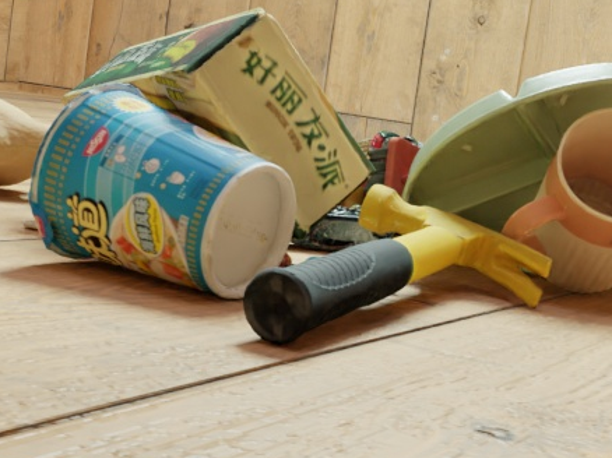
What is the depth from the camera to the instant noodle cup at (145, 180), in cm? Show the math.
Edges: (36, 156), (294, 225)
Actual span parallel to the image plane ≈ 13.6 cm
Span in pixels = √((294 − 36)² + (225 − 156)²) = 267 px
Focal length ≈ 1280 px
Depth = focal length × actual span / span in pixels = 1280 × 13.6 / 267 = 65.2 cm
